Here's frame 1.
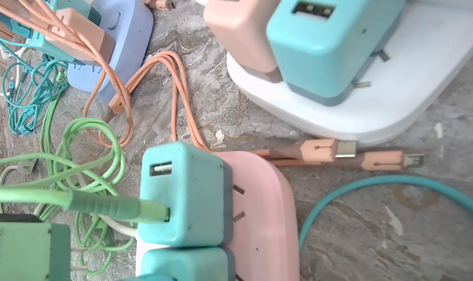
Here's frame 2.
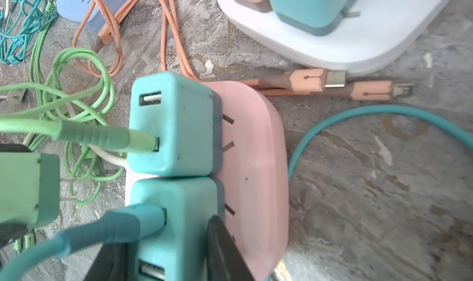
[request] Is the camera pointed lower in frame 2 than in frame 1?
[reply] yes
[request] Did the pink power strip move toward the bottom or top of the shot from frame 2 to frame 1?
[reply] bottom
